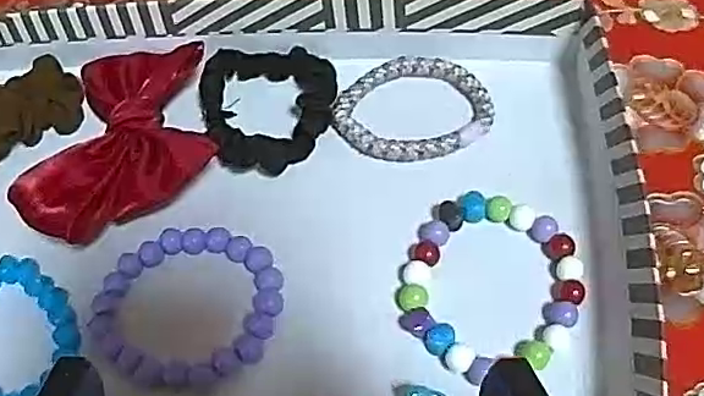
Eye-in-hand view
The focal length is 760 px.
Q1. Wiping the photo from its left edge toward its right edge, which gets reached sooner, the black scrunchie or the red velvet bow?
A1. the red velvet bow

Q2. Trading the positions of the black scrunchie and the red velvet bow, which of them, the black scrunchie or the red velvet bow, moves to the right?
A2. the red velvet bow

